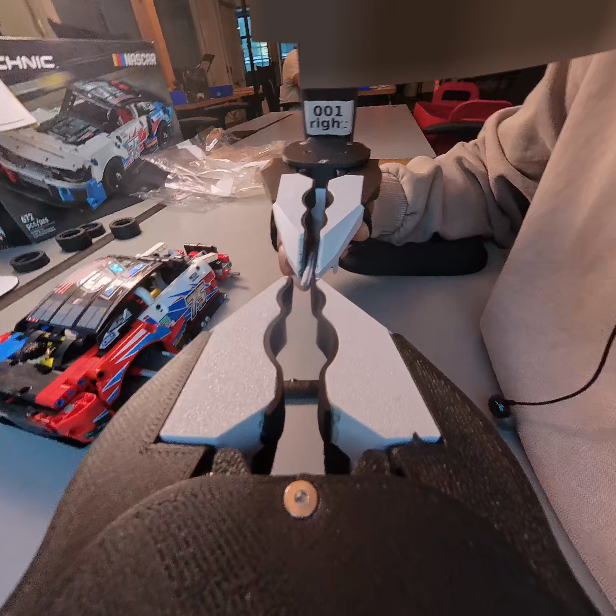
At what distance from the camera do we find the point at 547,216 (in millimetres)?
204

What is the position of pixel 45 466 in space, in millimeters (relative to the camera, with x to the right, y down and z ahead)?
(-177, 106, 186)

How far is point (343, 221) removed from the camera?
17.5 centimetres

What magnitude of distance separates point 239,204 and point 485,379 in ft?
1.661

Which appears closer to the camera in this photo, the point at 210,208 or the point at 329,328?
the point at 329,328

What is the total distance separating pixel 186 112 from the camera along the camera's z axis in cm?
266.7

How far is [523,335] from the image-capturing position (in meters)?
0.205

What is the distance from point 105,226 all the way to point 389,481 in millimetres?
627

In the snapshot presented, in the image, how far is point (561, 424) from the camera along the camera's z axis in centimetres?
16.4

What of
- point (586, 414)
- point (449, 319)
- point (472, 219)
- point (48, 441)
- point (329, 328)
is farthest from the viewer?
point (472, 219)

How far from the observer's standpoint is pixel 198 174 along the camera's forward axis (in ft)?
1.741

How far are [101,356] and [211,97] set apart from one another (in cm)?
385.3

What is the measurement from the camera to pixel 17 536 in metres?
0.157

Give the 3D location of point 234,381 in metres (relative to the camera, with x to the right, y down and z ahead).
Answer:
(-0.021, 0.020, 0.077)

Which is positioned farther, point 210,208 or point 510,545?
point 210,208

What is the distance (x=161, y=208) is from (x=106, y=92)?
0.689ft

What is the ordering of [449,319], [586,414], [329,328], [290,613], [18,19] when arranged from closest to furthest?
[290,613], [329,328], [586,414], [449,319], [18,19]

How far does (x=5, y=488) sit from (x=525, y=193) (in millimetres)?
489

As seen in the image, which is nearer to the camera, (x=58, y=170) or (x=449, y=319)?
(x=449, y=319)

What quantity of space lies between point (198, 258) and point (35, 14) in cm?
49.7

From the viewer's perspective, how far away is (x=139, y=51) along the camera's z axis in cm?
52.9

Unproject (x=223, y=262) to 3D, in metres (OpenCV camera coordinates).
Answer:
(-0.105, -0.057, 0.345)

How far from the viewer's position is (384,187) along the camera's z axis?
0.302 metres
